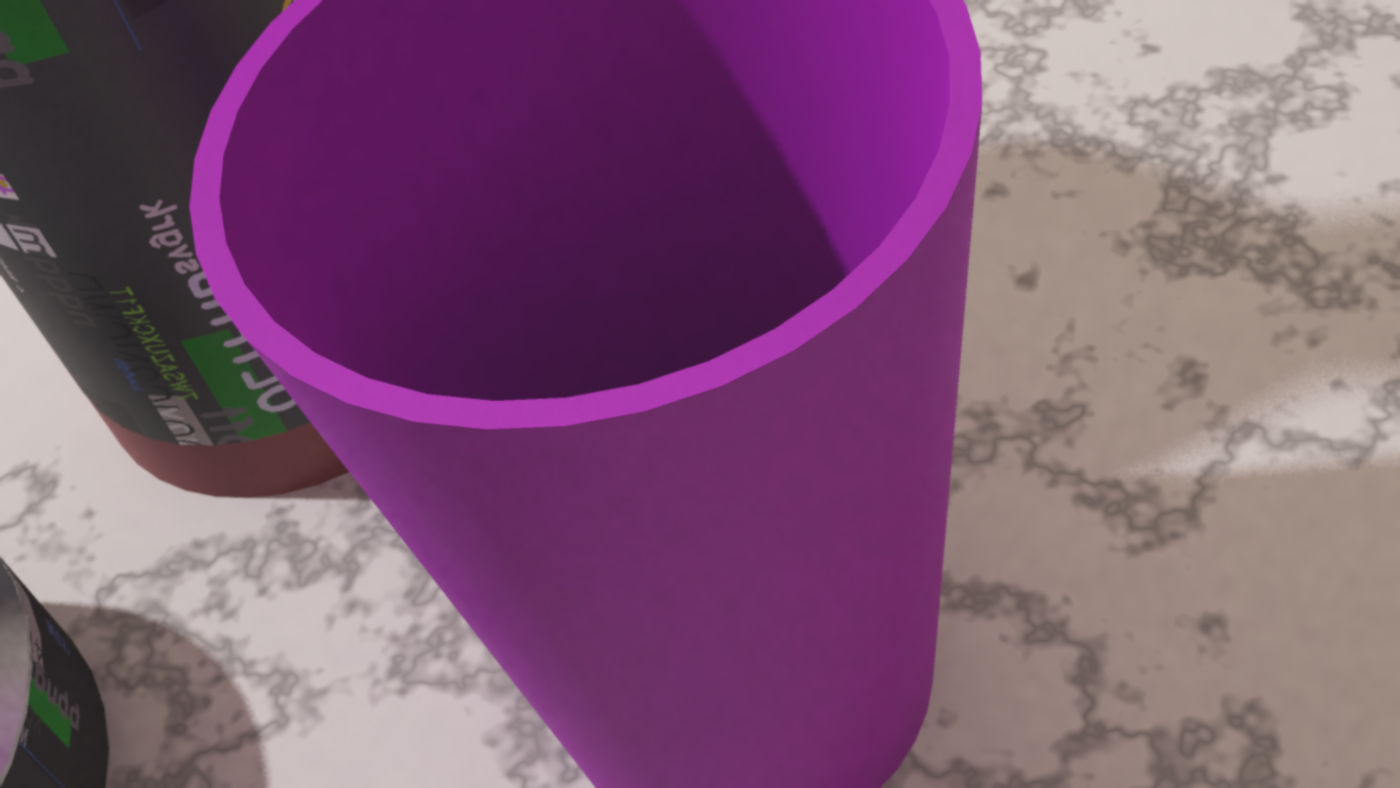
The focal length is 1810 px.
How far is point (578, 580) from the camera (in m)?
0.177
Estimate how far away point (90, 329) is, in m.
0.267
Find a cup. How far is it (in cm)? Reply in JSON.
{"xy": [614, 258], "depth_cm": 23.7}
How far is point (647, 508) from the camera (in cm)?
16.5
